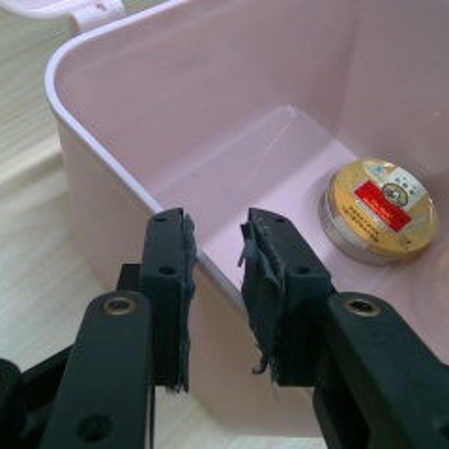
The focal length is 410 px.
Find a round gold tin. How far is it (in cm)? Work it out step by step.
Position in the image: (378, 217)
Edges: (337, 173), (417, 254)
Size in pixels = sqrt((417 - 337)^2 + (254 - 173)^2) = 114 px
Physical size: about 6.7 cm
Distance from the camera = focal length * physical size / size in pixels = 410 * 6.7 / 114 = 24.1 cm
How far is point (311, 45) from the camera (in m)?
0.265
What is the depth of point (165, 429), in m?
0.200
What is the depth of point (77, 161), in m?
0.136
